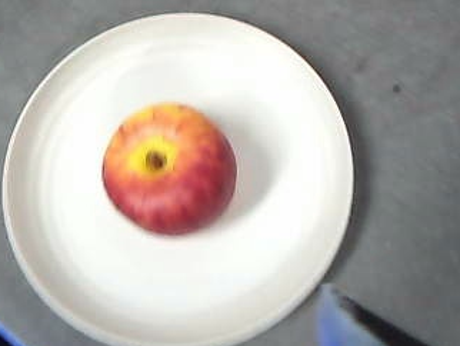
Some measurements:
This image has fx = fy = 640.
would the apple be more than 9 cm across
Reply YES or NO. NO
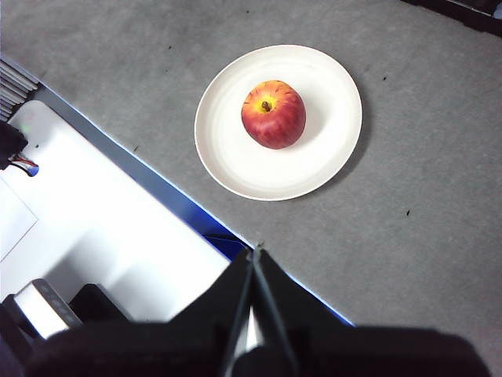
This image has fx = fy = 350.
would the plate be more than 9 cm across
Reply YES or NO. YES
